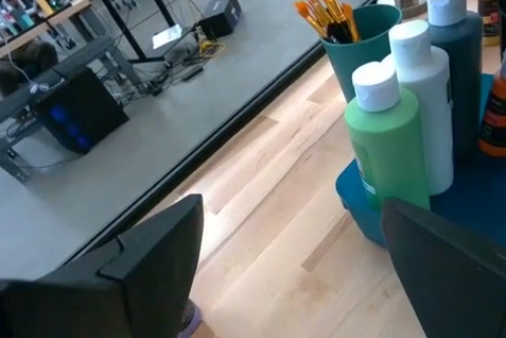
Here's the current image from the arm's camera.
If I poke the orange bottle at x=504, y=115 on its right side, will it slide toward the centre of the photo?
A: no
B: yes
B
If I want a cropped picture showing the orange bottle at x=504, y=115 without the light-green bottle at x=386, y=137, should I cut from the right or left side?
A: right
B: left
B
